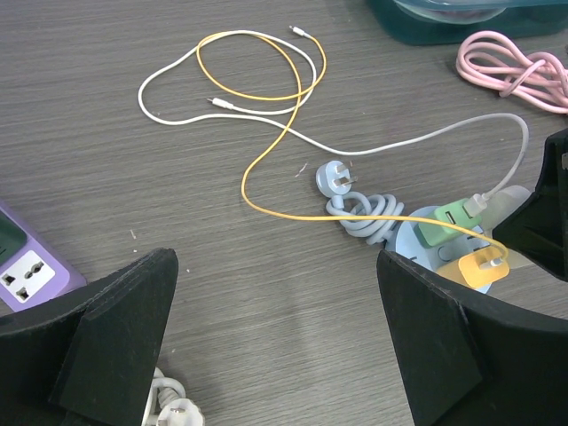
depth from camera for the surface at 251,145 39.0 centimeters
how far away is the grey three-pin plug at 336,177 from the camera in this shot 35.1 centimeters
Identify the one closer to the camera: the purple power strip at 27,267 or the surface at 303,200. The purple power strip at 27,267
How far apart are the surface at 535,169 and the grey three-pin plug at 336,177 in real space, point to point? 25.6 centimeters
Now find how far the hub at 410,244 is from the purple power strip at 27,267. 34.1 centimeters
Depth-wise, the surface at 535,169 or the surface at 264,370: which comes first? The surface at 264,370
